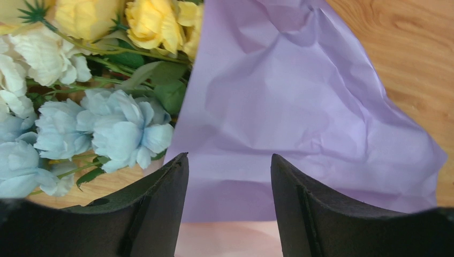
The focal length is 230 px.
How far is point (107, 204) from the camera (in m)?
0.069
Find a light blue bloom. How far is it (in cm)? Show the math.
Pixel: (63, 142)
Edge pixels: (57, 102), (64, 158)
Size in pixels = sqrt((64 - 57)**2 + (158 - 102)**2) = 56 px
Real size ~ 4.8 cm
Distance = focal length * real size / size in pixels = 230 * 4.8 / 56 = 19.7 cm
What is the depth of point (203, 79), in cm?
18.1
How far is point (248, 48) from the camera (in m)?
0.196
